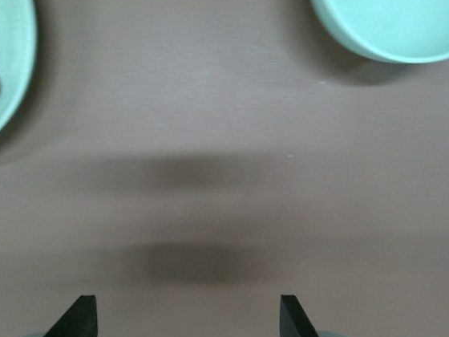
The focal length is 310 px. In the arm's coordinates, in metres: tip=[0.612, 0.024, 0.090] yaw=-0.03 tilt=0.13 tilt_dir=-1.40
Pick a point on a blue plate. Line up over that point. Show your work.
Blue plate: at (7, 8)
Spot straight below the gripper: (193, 234)
Offset right in the picture ≈ -0.125 m
Offset up in the picture ≈ 0.174 m
Picture right, in the arm's axes = (cos(yaw), sin(yaw)) = (cos(-0.03), sin(-0.03)) = (1.000, -0.030)
Picture up, in the arm's axes = (-sin(yaw), cos(yaw)) = (0.030, 1.000)
Move = offset right × picture right + offset up × picture up = -0.125 × (1.000, -0.030) + 0.174 × (0.030, 1.000) = (-0.120, 0.178) m
Target = tip + move = (0.612, 0.024) + (-0.120, 0.178) = (0.492, 0.202) m
Length of the move = √((-0.120)² + 0.178²) = 0.215 m
Lined up before the move (within 0.02 m)? 0.215 ≥ 0.02, so no
